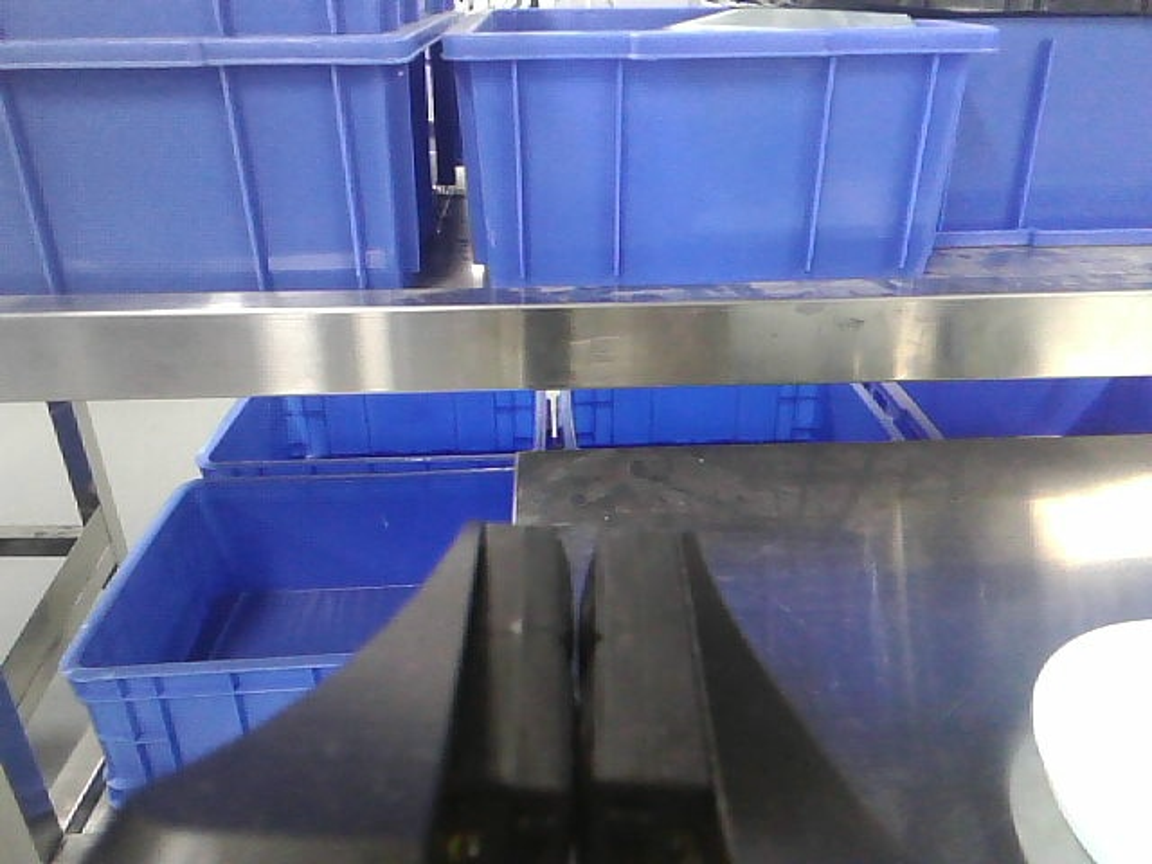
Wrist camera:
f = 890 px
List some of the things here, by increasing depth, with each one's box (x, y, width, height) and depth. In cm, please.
- metal shelf: [515, 436, 637, 428], 45.3 cm
- blue plastic bin: [0, 13, 454, 280], 56.7 cm
- metal shelf: [0, 200, 1152, 201], 56.9 cm
- blue plastic bin: [443, 9, 552, 277], 58.9 cm
- blue plastic bin: [938, 16, 214, 231], 69.5 cm
- blue plastic bin: [63, 468, 450, 337], 113.2 cm
- blue plastic bin: [560, 385, 329, 63], 133.8 cm
- blue plastic bin: [198, 391, 349, 86], 134.6 cm

